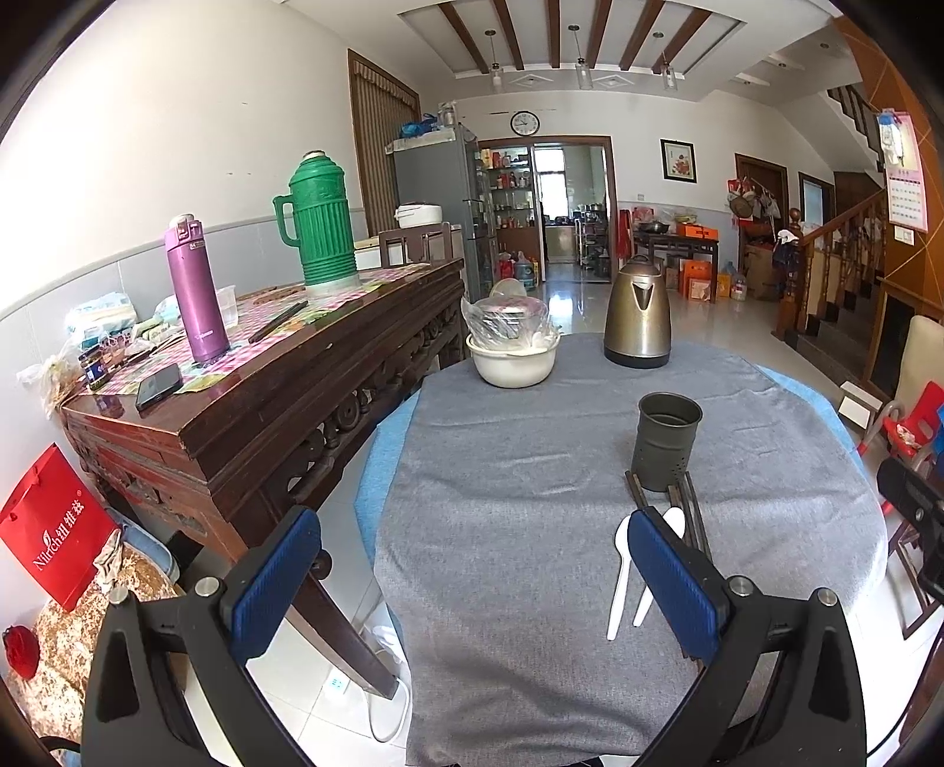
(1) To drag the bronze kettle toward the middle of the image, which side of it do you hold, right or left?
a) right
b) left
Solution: b
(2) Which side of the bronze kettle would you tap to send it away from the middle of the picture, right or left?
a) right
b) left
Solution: b
